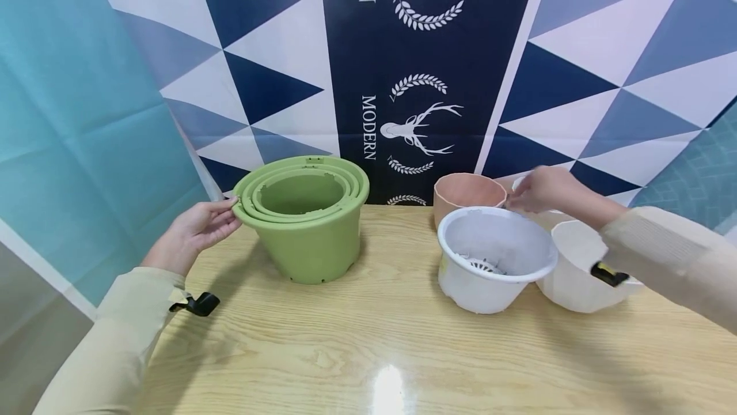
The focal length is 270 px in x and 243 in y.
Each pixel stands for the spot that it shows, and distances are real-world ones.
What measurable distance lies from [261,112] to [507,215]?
1.699 ft

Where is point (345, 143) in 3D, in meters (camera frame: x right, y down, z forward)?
(-0.031, -0.155, 0.596)

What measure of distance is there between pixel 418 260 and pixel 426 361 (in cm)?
20.9

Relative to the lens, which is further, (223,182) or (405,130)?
(223,182)

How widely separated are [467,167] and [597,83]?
0.252 meters

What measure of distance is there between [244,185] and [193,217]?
121 mm

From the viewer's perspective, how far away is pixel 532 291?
1.595 feet

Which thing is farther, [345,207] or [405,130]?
[405,130]

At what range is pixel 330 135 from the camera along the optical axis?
0.611m

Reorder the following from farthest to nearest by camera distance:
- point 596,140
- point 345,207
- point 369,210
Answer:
point 369,210, point 596,140, point 345,207

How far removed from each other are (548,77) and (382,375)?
0.585 meters

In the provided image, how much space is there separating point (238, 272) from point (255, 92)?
400mm

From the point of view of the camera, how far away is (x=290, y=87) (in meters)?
0.518

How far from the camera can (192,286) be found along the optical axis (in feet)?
1.755

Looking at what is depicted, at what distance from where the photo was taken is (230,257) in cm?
60.2

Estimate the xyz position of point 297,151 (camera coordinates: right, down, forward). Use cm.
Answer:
(-14.3, -14.2, 62.6)

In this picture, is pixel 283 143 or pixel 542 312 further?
pixel 283 143

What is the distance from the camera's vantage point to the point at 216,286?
53.4 cm

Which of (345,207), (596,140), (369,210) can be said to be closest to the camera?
(345,207)

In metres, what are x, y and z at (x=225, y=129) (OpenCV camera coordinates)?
(-0.293, -0.189, 0.597)

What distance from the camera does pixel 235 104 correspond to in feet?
1.791

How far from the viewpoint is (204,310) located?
1.136 ft

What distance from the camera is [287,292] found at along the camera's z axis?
51.6 cm
